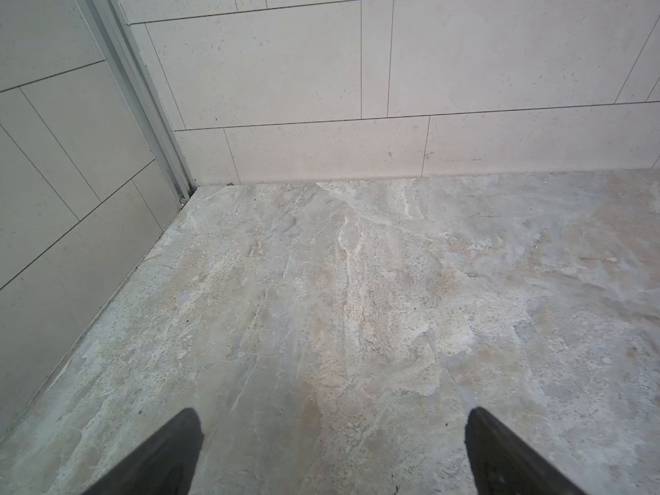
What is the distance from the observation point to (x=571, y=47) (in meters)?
0.347

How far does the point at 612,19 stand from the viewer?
33.0 centimetres

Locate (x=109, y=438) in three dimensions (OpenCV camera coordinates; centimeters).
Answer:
(-16.0, 13.0, 19.5)

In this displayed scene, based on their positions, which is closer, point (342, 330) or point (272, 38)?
point (342, 330)

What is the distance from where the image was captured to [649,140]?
399 mm

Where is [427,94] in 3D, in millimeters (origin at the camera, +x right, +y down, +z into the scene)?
(135, -196, 391)

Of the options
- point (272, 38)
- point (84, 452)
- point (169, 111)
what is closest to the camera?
point (84, 452)

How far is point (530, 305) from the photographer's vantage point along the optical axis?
245 millimetres

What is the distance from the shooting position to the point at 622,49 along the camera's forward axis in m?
0.344

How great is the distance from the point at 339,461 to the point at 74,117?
43.7cm

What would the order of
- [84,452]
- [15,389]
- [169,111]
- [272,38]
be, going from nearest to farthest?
[84,452] < [15,389] < [272,38] < [169,111]

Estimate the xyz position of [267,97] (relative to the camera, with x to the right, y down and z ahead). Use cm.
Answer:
(-9.1, -20.1, 41.1)

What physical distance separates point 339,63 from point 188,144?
10.56 inches

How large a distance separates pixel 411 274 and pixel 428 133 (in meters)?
0.238

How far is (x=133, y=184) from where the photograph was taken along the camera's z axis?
40.8 centimetres

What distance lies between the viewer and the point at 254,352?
235 mm

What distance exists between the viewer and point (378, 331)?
23.9 centimetres

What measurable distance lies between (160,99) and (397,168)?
373 mm

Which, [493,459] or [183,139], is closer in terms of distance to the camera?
[493,459]

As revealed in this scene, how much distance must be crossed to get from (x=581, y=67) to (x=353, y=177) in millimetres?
317

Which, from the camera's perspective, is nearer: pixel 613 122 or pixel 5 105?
pixel 5 105

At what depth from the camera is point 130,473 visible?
0.061 meters

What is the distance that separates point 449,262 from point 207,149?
0.407 meters
